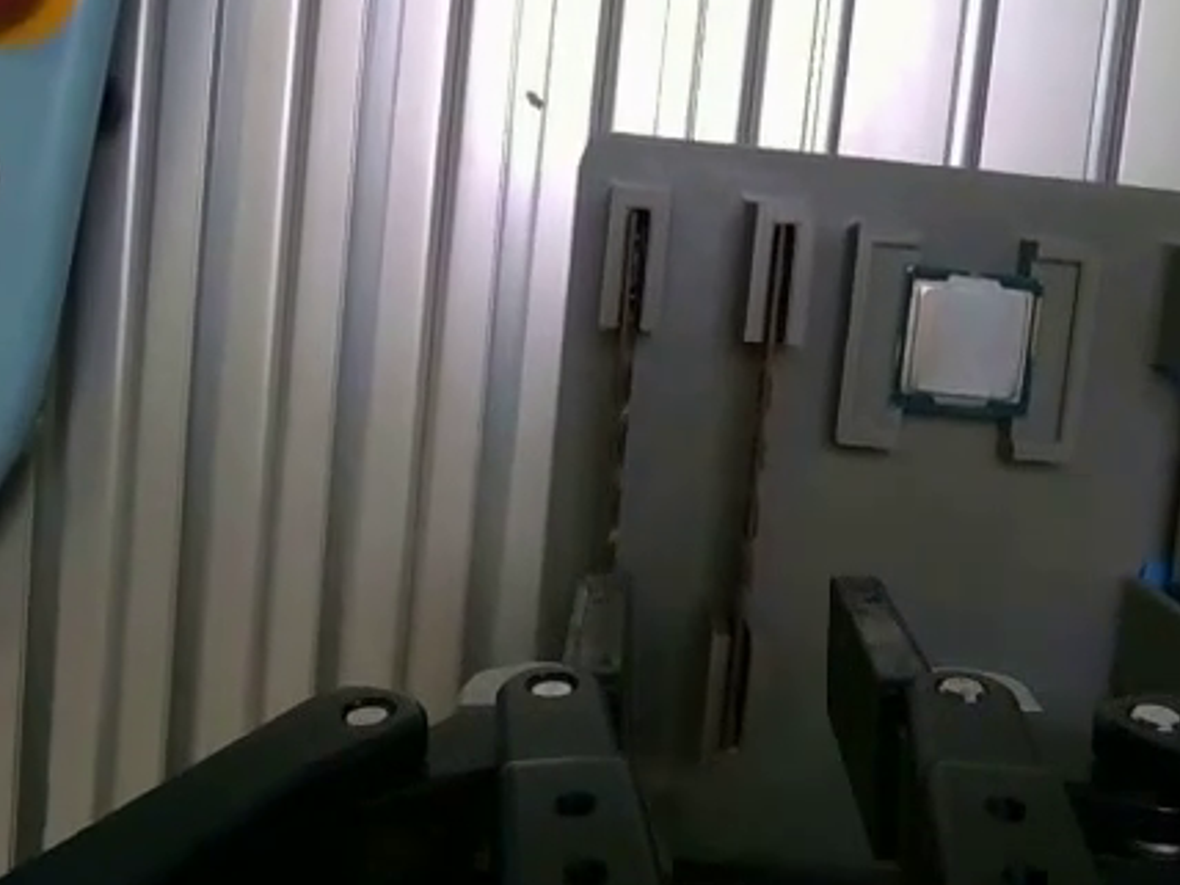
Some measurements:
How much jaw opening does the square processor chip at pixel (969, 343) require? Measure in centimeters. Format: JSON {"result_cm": 3.3}
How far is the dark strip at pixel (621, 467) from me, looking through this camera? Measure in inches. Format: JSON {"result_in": 11.5}
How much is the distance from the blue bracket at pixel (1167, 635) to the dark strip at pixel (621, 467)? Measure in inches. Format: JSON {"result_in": 5.8}
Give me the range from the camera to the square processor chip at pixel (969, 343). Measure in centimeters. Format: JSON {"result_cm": 28.2}
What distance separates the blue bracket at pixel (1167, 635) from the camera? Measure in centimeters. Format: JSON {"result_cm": 27.8}
